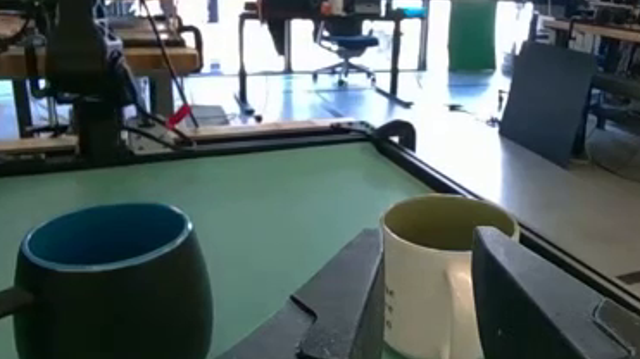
Suppose someone nudged the blue mug at (107, 301) closer to the gripper. In the camera's view, would it shift left or right? -> right
Assuming they are the same real size, which would fill less of this camera's frame, the white mug at (430, 223) or the blue mug at (107, 301)? -> the white mug
After turning the image 90 degrees counterclockwise, is the white mug at (430, 223) above or below the blue mug at (107, 301)? -> above
Would the white mug at (430, 223) be left of centre in a horizontally flipped copy of this image? -> yes
